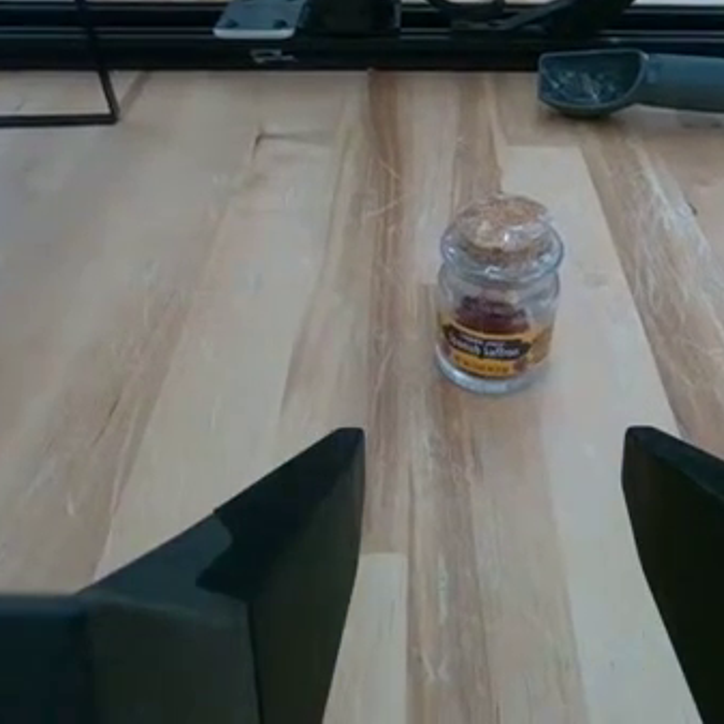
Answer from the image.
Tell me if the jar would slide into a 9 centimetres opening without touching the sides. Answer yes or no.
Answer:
yes
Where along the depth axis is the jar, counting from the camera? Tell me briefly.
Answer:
Roughly 21.5 centimetres from the viewpoint.
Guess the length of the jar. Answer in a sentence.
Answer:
It's 6.7 centimetres long.
